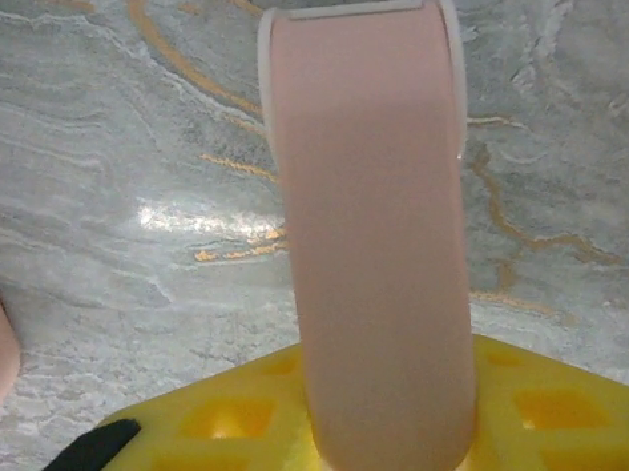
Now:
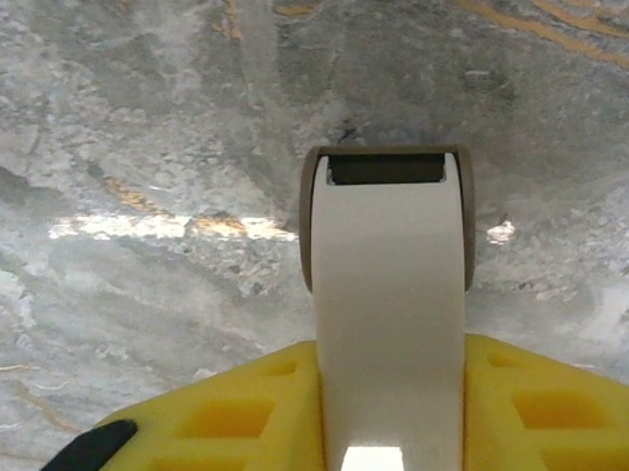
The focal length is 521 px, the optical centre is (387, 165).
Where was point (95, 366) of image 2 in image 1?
[595, 130]
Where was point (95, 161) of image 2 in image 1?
out of view
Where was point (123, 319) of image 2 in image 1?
out of view
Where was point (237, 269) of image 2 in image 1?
out of view
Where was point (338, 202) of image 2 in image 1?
moved
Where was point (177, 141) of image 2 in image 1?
out of view
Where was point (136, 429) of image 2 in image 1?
on the gripper
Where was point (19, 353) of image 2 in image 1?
[506, 97]
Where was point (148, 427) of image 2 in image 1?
on the gripper
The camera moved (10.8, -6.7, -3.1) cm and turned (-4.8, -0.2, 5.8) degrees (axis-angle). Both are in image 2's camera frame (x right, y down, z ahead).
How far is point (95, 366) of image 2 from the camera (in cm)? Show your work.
Same point in image 1: (595, 130)
Lens distortion: small
Without the rotation = (595, 130) rotated by (4.8, 0.2, -5.8) degrees = (593, 64)
Disparity in x = 593 − 95 = 498 px
Pixels from centre = 593 − 387 = 206 px
Depth = (focal length × move right − pixels from centre × move ahead) / disparity = (521 × 10.8 − 206 × (-3.1)) / 498 = (5626.8 − (-638.6)) / 498 = 6265.4 / 498 = 12.6 cm
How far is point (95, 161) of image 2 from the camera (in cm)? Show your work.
Same point in image 1: out of view, so can't triangulate
Estimated depth ≈ 10.1 cm
